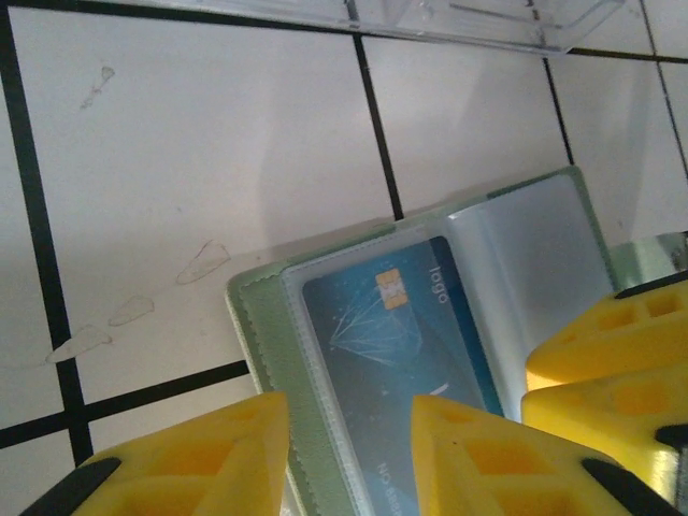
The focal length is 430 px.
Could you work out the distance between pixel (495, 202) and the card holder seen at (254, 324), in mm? 96 millimetres
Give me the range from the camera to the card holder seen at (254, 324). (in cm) 11.3 centimetres
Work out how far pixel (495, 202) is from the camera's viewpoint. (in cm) 15.4 centimetres
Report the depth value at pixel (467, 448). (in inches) 2.7 inches
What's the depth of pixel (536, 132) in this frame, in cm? 18.1 centimetres
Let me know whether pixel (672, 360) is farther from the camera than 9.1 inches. No
